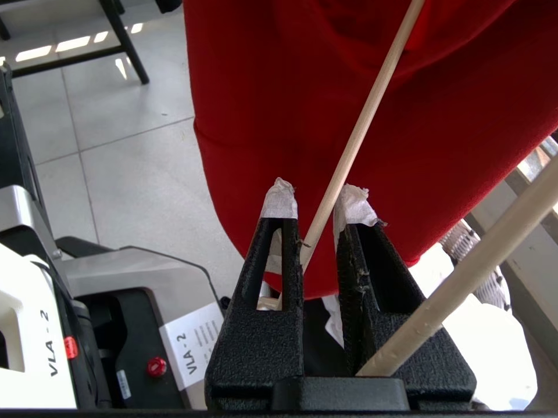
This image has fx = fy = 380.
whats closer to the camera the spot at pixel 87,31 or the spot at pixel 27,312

the spot at pixel 27,312

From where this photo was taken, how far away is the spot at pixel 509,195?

74.4 cm

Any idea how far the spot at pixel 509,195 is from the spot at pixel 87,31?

141.0 cm

